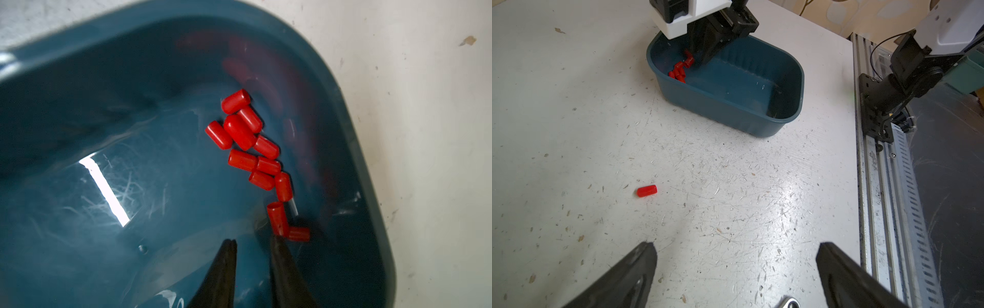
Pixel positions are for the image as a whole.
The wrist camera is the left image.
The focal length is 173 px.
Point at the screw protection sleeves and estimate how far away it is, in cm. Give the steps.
Position in the image: (245, 133)
Edges: (227, 117), (252, 146)
Size in the image = √((252 - 227)² + (146 - 117)²) = 38 px
True size ≈ 2.4 cm
Distance = focal length · true size / size in the image = 173 · 2.4 / 38 = 10.9 cm
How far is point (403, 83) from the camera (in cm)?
15.0
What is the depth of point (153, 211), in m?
0.114
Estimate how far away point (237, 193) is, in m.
0.125
